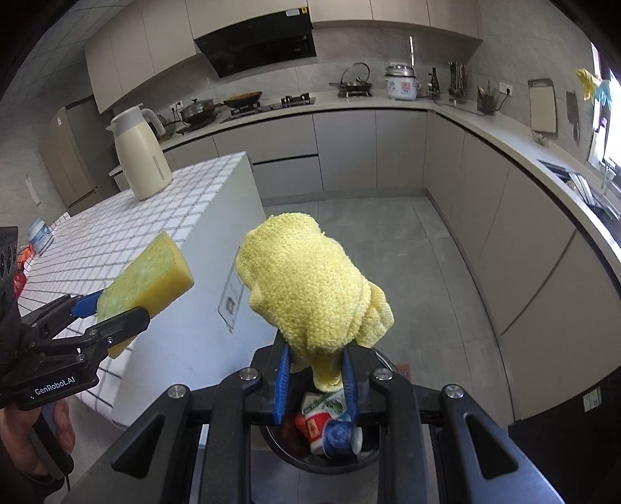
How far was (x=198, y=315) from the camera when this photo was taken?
35.6cm

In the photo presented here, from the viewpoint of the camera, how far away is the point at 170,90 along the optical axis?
149.0 cm

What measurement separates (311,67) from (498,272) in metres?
1.973

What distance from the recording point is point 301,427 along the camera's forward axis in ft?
1.398

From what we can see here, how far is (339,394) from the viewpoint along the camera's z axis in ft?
1.407

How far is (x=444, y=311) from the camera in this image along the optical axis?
106.5cm

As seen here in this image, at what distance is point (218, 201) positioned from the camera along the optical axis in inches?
17.08

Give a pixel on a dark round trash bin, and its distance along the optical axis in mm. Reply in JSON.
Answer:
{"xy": [322, 461], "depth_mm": 308}

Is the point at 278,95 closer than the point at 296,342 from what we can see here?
No

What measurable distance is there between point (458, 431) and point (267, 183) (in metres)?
1.908

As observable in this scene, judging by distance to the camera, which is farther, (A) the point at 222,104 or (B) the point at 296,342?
(A) the point at 222,104

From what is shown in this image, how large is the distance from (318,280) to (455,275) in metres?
1.363

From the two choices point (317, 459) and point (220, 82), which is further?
point (220, 82)

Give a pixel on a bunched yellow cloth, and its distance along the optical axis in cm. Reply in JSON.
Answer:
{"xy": [314, 287], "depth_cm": 11.4}

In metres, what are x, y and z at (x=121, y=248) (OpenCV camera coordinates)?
(-0.376, -0.036, 0.356)

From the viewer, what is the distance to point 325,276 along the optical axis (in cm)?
11.7

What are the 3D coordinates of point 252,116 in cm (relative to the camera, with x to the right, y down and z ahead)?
(-41.2, -104.3, 136.4)

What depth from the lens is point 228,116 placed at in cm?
155.4

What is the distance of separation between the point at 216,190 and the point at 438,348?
1.073 meters
